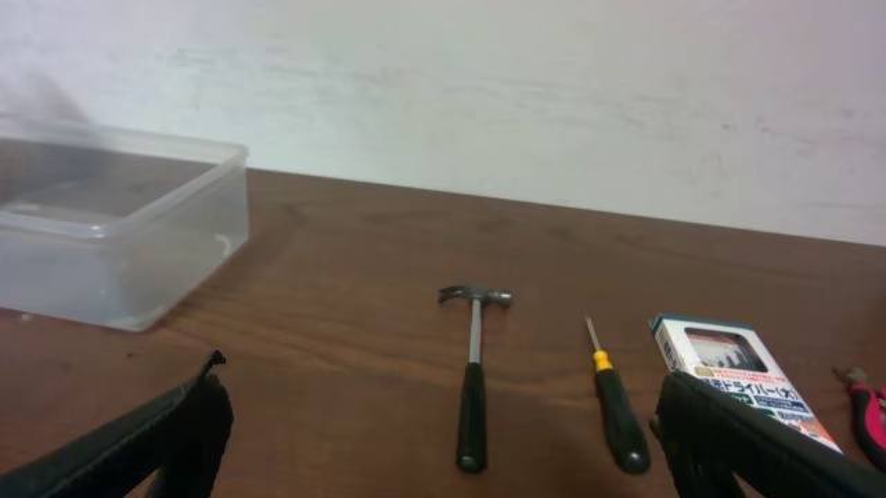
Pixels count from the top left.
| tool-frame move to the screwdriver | right 12 centimeters / down 15 centimeters / forward 13 centimeters |
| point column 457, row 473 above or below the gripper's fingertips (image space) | below |
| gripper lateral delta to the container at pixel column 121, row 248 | left 22 centimeters |
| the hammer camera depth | 41 centimeters |
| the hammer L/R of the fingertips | right |
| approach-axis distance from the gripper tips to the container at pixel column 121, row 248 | 20 centimeters |
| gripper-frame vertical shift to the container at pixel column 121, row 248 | down 5 centimeters |
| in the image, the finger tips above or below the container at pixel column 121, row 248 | below |
